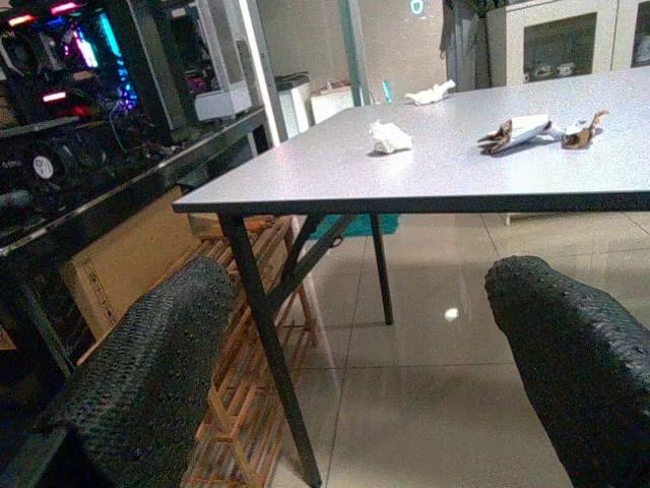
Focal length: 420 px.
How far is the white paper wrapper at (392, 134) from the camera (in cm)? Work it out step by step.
Actual size ≈ 4.9 cm
Endpoints: (373, 139), (404, 132)
Apparent size = √((404 - 373)² + (139 - 132)²) = 32 px
Depth = focal length × actual size / apparent size = 420 × 4.9 / 32 = 64.3 cm
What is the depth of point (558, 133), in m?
0.526
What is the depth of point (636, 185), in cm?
37.6
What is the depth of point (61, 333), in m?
0.728
